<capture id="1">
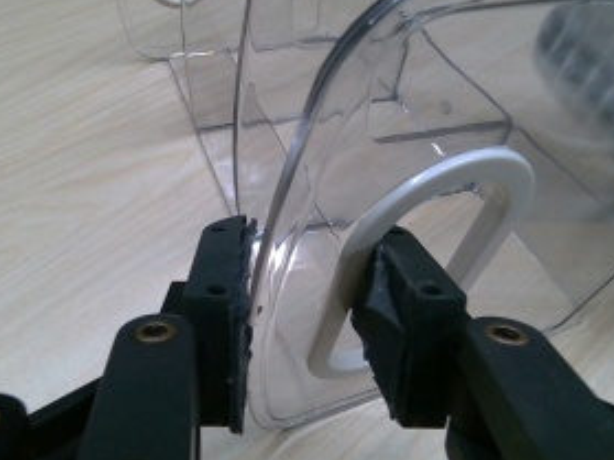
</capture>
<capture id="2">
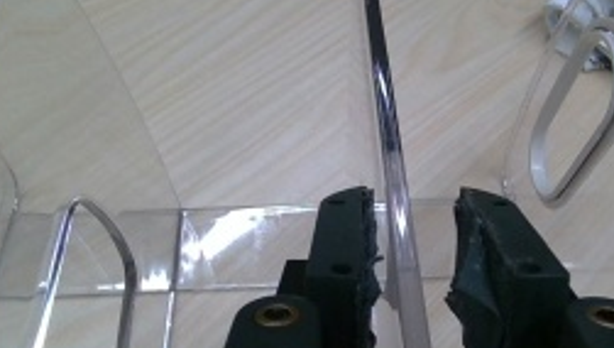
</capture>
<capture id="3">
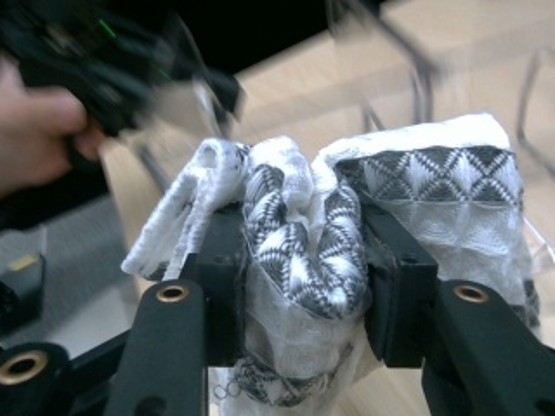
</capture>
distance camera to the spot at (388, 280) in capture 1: 93 millimeters
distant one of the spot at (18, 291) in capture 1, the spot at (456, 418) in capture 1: the spot at (18, 291) in capture 1
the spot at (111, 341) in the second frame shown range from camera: 222 millimeters
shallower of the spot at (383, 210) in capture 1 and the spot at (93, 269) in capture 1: the spot at (383, 210) in capture 1
